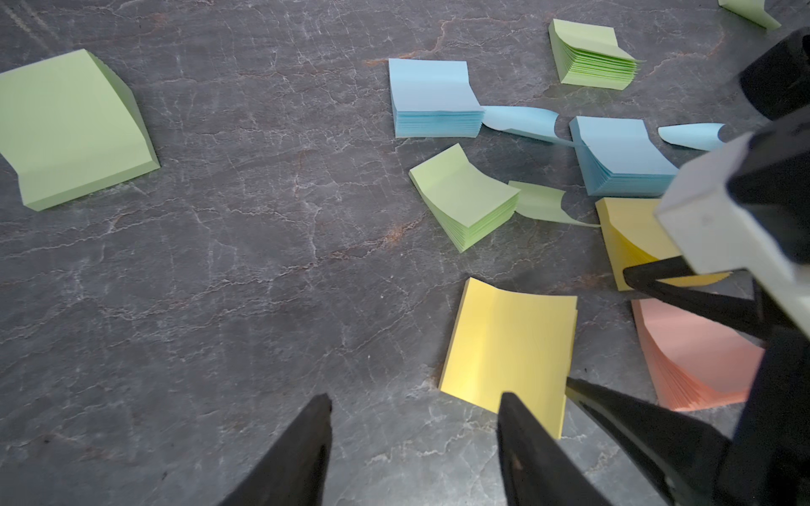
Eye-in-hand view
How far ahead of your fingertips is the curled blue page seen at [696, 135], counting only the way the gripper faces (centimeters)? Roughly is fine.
25 centimeters
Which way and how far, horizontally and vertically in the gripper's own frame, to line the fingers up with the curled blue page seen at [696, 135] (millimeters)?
right by 303 millimeters and up by 53 millimeters
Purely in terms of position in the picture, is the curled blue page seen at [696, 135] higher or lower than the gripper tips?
higher
